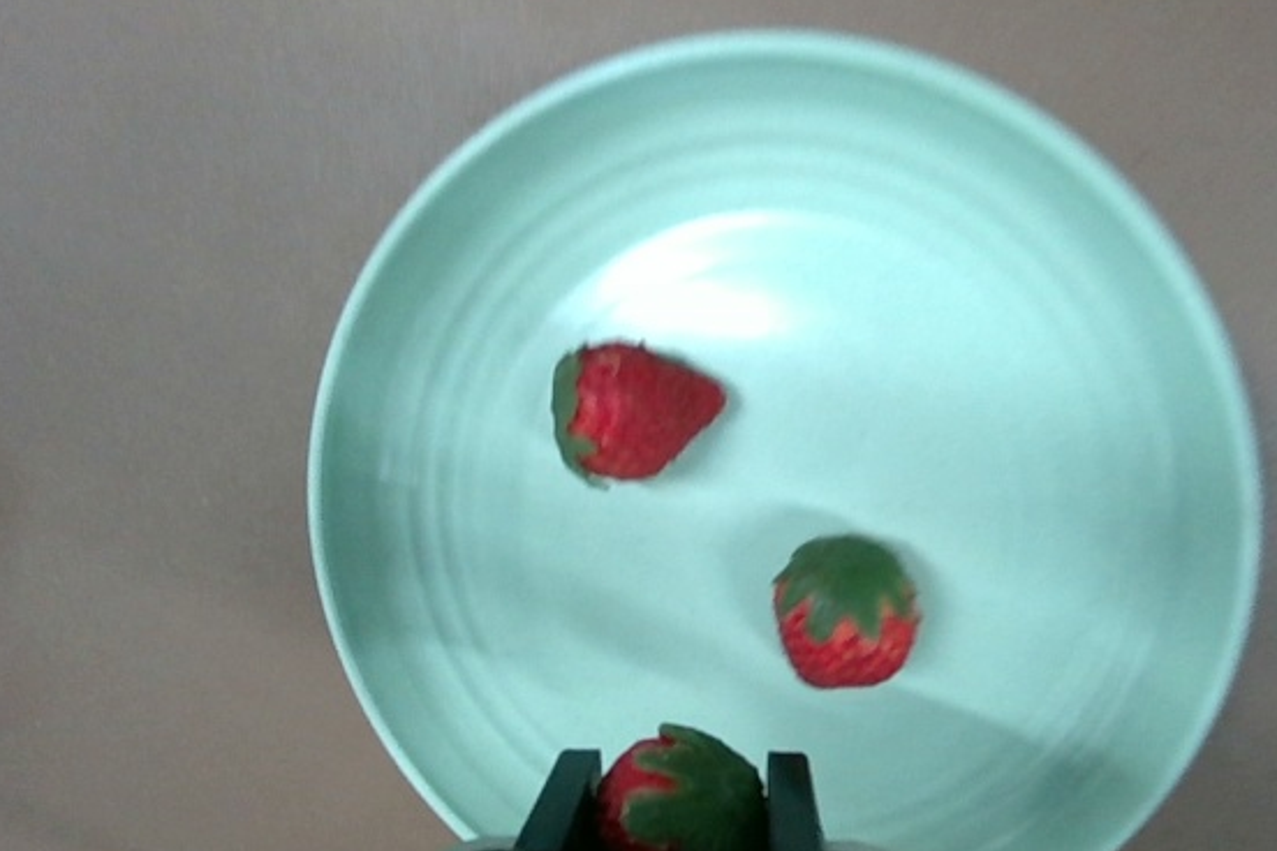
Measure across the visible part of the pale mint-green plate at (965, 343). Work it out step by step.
Physical size: about 19.3 cm
Edges: (319, 390), (1259, 520)
Size in the image = sqrt((1259 - 319)^2 + (520 - 390)^2) = 949 px
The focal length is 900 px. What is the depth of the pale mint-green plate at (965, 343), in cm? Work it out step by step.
Depth = focal length * physical size / size in the image = 900 * 19.3 / 949 = 18.3 cm
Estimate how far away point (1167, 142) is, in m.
0.182
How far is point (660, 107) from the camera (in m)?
0.181
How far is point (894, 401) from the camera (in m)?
0.198
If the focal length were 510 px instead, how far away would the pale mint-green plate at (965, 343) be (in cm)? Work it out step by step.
Depth = focal length * physical size / size in the image = 510 * 19.3 / 949 = 10.4 cm
